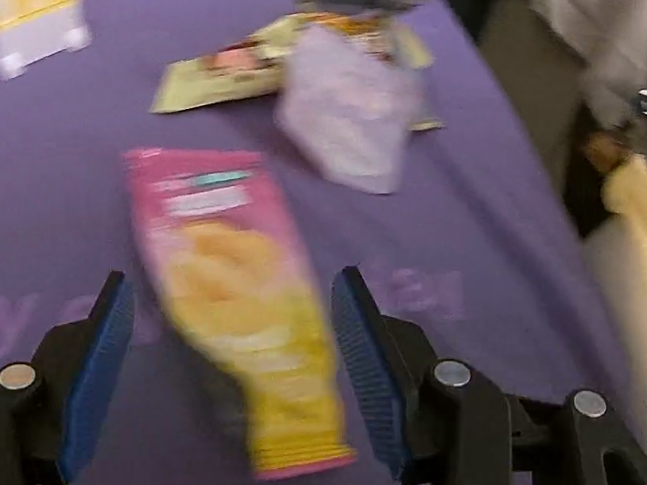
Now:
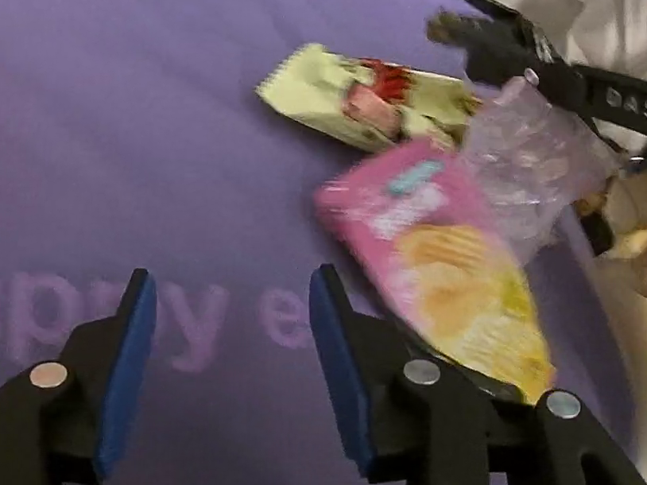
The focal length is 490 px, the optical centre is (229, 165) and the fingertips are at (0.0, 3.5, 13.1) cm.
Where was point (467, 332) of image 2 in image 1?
[251, 333]
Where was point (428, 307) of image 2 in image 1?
[198, 305]
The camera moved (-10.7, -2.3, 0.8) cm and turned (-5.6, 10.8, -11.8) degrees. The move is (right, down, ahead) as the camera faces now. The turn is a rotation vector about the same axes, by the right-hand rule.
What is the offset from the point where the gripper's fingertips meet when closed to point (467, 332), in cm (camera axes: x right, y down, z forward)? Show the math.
In image 1: (251, 333)
Lens distortion: too large to triangulate
Estimated depth ≈ 14.6 cm
Right of the camera ≈ 8.2 cm
Down from the camera ≈ 5.7 cm
Offset = (right, down, depth) − fingertips = (8.2, 5.7, 14.6) − (0.0, 3.5, 13.1) = (8.2, 2.2, 1.5) cm
Would the fingertips close on that exact spot? no
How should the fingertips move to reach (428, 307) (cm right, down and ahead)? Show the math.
In image 1: (198, 305)
Lens distortion: noticeable, but triangulation still works here
With the camera's turn undone = (198, 305) rotated by (5.6, -10.8, 11.8) degrees = (81, 240)
Parallax in x = 81 − 428 = -347 px
Pixels from centre = 81 − 229 = -148 px
Depth = (focal length × move right − pixels from centre × move ahead) ÷ parallax = (490 × (-10.7) − (-148) × 0.8) ÷ (-347) = (-5243 − (-118.4)) ÷ (-347) = -5124.6 ÷ (-347) = 14.8 cm
Right of the camera ≈ 6.6 cm
Down from the camera ≈ 4.7 cm
Offset = (right, down, depth) − fingertips = (6.6, 4.7, 14.8) − (0.0, 3.5, 13.1) = (6.6, 1.2, 1.7) cm
Would the fingertips close on that exact spot? no
